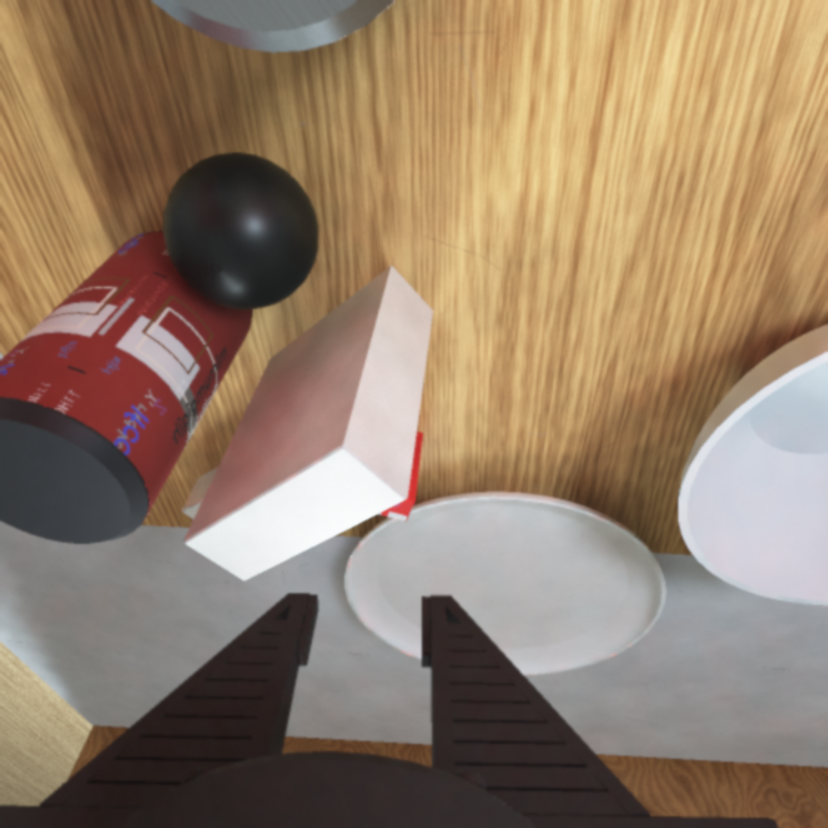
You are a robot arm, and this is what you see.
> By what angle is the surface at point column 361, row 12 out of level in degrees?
45
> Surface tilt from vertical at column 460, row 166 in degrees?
90
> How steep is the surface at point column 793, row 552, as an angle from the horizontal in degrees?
57
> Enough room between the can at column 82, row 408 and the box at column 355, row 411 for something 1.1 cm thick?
yep
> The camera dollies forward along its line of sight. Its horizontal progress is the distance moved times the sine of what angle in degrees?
41
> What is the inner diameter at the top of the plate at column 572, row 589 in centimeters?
20.3
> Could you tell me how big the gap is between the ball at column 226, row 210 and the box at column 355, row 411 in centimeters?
2.4
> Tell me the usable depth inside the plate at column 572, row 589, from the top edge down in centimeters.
1.2
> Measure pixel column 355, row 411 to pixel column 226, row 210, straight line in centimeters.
8.1
